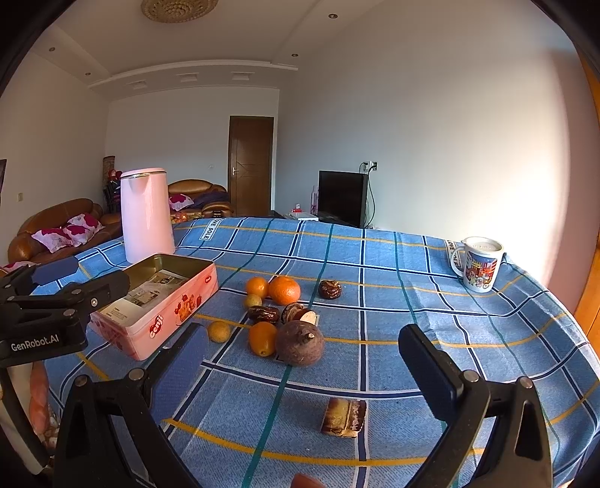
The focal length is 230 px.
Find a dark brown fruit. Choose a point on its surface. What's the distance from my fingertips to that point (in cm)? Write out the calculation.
Where the fingertips would meet: at (304, 322), depth ≈ 12.9 cm
Dark brown fruit: at (300, 341), depth ≈ 20.5 cm
Ahead = object depth - fingertip depth = 20.5 - 12.9 = 7.6 cm
Right of the fingertips ≈ -0.3 cm
Down from the fingertips ≈ 4.0 cm
Straight-line distance = sqrt(ahead^2 + right^2 + down^2) = sqrt(7.6^2 + (-0.3)^2 + 4.0^2) = 8.6 cm
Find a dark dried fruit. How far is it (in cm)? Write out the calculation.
Position in the image: (330, 288)
Opposite edges: (318, 289), (341, 289)
Apparent size = 341 - 318 = 23 px
Real size ≈ 3.7 cm
Distance = focal length * real size / apparent size = 230 * 3.7 / 23 = 37.0 cm
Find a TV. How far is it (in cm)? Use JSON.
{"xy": [342, 192], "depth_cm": 190.9}
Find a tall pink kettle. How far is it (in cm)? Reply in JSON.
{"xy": [144, 193], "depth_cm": 40.3}
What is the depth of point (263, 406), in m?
0.172
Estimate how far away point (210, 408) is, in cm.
16.0
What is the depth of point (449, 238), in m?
1.194
